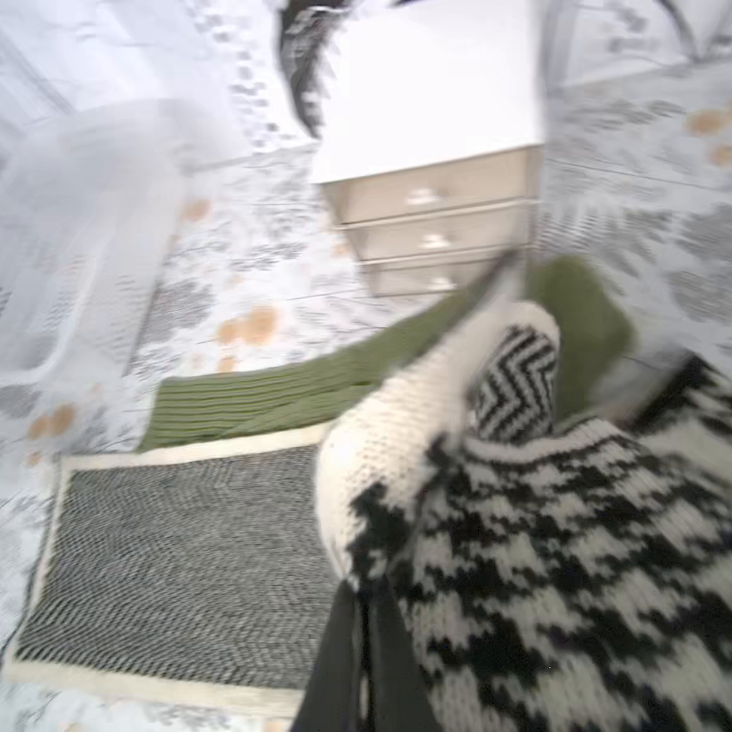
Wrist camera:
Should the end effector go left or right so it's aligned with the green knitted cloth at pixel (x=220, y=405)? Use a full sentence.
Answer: To line up with the green knitted cloth at pixel (x=220, y=405), the gripper must shift left.
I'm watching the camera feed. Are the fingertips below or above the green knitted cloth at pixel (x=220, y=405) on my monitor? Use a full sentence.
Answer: In the frame, the fingertips are below the green knitted cloth at pixel (x=220, y=405).
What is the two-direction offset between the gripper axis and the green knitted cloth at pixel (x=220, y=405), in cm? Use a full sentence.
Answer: To line the gripper up with the green knitted cloth at pixel (x=220, y=405) in its own frame, it should move 15.4 cm to the left and 14.0 cm down.
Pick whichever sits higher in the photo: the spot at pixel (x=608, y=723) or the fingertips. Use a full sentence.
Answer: The fingertips are higher in the photo.
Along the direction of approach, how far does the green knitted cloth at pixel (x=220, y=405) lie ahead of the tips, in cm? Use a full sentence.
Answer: For the fingertips to be even with the green knitted cloth at pixel (x=220, y=405), the arm must advance 30.7 cm.
